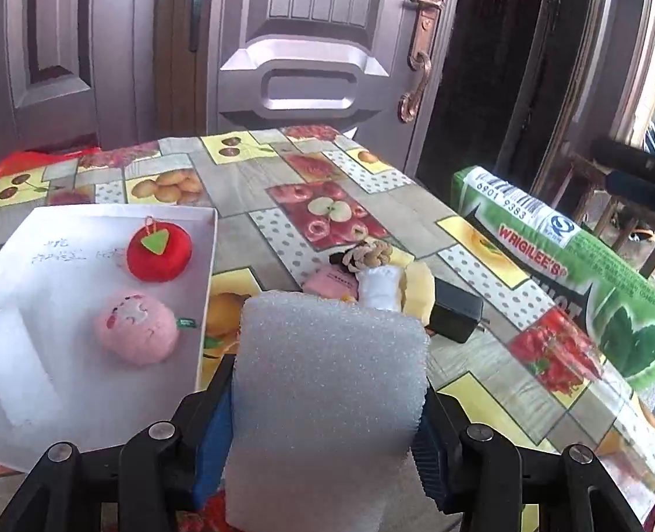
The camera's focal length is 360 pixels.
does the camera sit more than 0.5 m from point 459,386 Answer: no
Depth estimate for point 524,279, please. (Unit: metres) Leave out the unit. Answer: 0.451
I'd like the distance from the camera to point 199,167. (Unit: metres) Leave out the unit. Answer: 0.556
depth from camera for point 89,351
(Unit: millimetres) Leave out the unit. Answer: 259
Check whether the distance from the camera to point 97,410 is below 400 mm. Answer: yes
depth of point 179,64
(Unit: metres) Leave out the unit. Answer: 0.620
